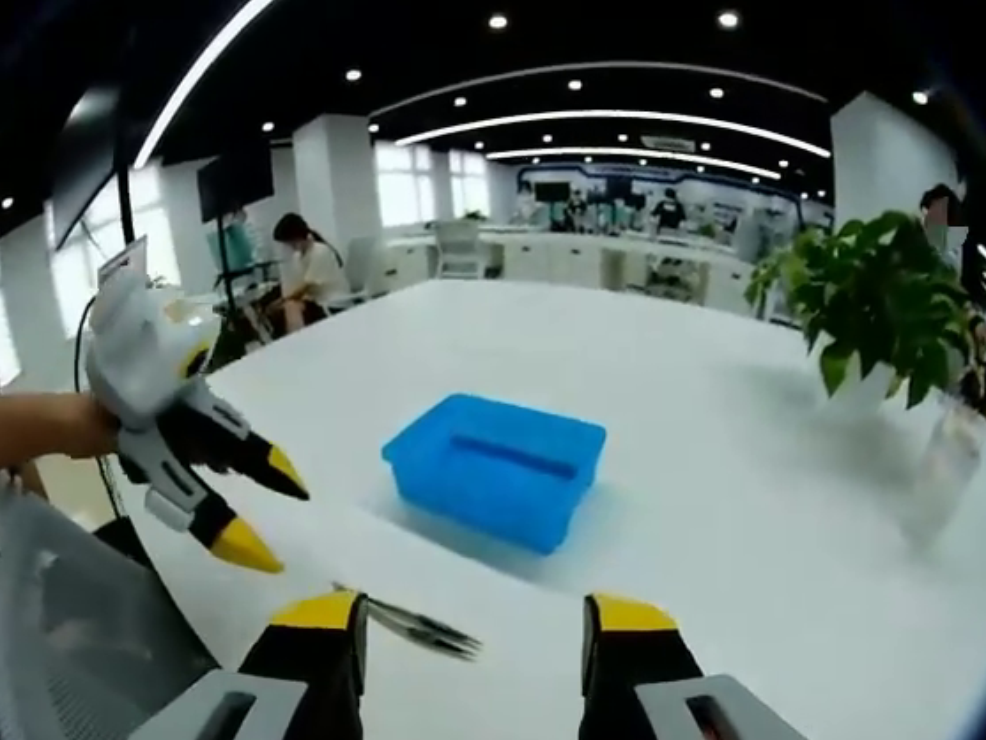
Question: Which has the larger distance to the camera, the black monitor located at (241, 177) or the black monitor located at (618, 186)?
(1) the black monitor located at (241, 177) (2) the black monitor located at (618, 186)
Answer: (2)

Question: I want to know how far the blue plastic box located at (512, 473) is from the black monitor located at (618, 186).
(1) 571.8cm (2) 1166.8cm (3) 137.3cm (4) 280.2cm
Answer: (1)

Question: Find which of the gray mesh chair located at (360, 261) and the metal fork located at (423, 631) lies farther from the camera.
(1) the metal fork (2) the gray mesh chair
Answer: (2)

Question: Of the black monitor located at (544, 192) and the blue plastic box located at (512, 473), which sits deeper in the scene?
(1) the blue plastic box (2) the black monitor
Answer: (2)

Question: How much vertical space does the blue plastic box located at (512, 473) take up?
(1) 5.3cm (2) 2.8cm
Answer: (1)

